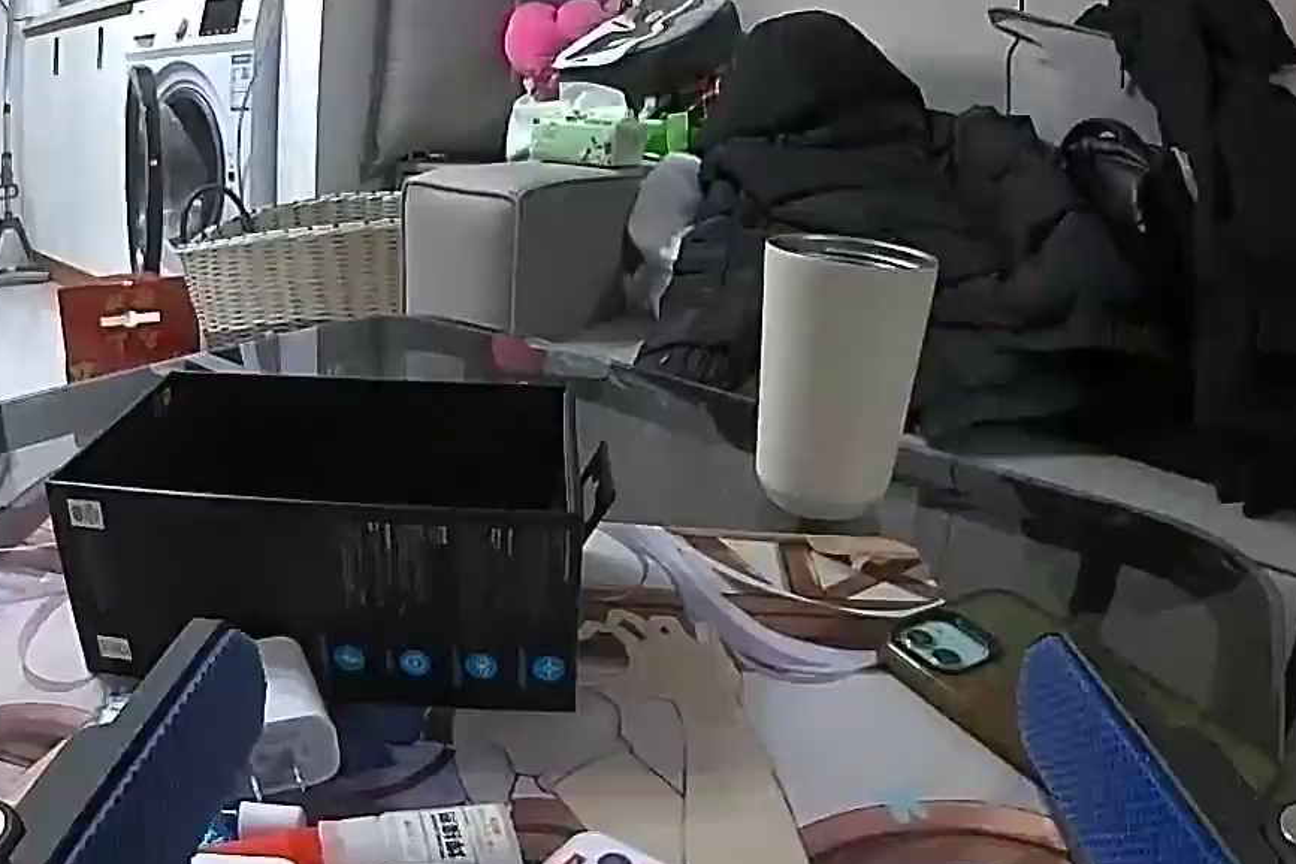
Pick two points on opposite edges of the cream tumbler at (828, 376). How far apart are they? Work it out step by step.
True size ≈ 7.5 cm
Edges: (760, 370), (911, 385)
Size in the image = √((911 − 760)² + (385 − 370)²) = 152 px
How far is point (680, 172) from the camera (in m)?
1.192
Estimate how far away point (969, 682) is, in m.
0.303
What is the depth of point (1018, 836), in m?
0.239
